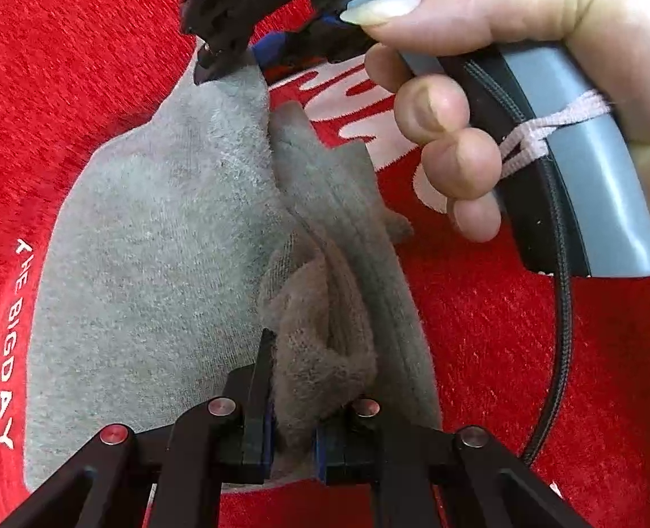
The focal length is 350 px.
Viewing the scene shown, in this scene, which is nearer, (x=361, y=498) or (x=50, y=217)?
(x=361, y=498)

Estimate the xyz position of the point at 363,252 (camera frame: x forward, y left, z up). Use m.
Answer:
(0.152, -0.017, 0.005)

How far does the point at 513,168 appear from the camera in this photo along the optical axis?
2.98 inches

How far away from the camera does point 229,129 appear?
0.145 m

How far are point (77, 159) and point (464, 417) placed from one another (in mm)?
390

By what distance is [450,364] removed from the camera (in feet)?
0.472

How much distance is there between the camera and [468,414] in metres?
0.131

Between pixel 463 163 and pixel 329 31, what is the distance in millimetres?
112

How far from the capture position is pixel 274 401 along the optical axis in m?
0.085

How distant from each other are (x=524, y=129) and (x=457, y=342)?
0.344ft

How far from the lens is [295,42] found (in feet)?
0.519

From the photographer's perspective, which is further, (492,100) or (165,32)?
(165,32)

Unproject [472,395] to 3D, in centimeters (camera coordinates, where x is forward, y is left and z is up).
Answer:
(13.4, -6.4, -5.7)

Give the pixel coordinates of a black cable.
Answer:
(559,343)

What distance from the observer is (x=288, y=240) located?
0.127 metres

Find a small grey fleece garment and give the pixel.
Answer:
(156, 258)

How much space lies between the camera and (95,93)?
0.241 meters

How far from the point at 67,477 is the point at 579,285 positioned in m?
0.205
